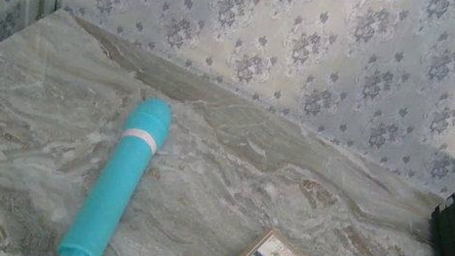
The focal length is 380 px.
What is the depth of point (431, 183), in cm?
62.1
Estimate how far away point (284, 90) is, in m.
0.580
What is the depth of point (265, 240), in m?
0.371
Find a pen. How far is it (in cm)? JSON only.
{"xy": [106, 200], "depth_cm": 31.8}
